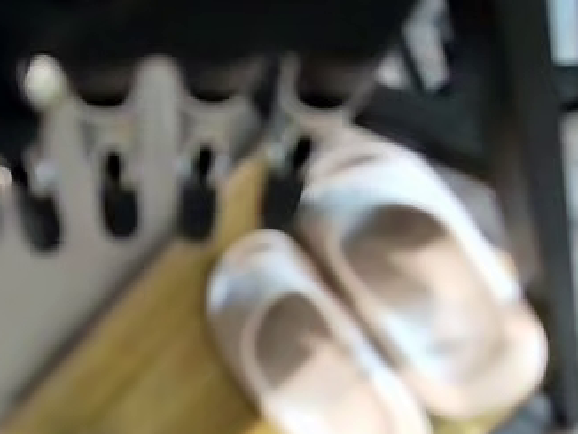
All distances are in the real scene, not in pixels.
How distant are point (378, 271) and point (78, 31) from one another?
0.39 m

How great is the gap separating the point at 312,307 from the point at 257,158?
0.586 feet

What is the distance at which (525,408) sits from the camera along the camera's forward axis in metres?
0.69

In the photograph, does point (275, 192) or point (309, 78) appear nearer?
point (309, 78)

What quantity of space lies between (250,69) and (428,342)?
1.082 feet

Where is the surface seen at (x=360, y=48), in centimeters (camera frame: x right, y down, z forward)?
(1.0, -2.5, 9.7)

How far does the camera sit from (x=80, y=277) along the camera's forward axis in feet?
1.70

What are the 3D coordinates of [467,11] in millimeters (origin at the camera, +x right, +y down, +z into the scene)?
(59, -69, 231)

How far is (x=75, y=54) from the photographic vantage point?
0.275ft

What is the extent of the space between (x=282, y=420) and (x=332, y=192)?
0.622ft

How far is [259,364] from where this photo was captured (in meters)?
0.44

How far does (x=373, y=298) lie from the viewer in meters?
0.44

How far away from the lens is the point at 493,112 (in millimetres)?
265

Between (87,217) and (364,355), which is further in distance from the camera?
(87,217)

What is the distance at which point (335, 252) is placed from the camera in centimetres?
45.7

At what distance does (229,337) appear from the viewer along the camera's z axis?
0.46 meters

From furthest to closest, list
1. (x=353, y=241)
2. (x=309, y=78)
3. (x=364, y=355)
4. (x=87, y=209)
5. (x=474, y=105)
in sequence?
(x=87, y=209) > (x=353, y=241) > (x=364, y=355) > (x=474, y=105) > (x=309, y=78)

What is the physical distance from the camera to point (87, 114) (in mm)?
126

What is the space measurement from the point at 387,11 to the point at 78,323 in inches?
19.84

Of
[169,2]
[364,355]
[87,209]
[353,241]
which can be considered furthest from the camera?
[87,209]

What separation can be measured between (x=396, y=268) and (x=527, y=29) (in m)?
0.24

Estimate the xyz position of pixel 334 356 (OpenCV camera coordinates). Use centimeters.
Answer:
(3.6, 10.8, 43.6)

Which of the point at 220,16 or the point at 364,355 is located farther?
the point at 364,355
